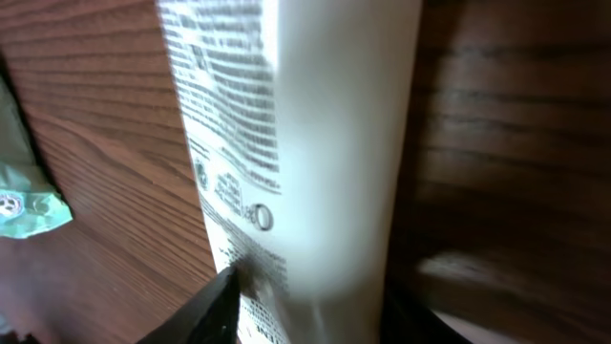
> Is 30 cm more than the distance from the fingertips to the teal snack packet at (34, 211)? (Y/N)
Y
